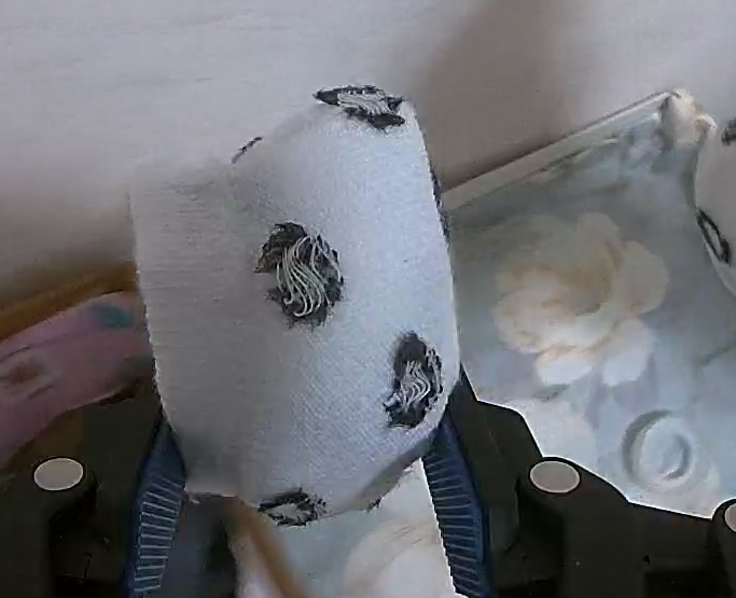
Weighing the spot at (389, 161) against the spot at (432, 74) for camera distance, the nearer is the spot at (389, 161).
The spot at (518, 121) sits three hundred seventy-four millimetres from the camera.
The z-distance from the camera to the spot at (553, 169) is four hundred twenty-eight millimetres.
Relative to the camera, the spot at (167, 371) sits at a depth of eighty-five millimetres.
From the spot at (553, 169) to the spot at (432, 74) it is one hundred sixty-two millimetres.
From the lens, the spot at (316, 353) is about eighty-two millimetres away.
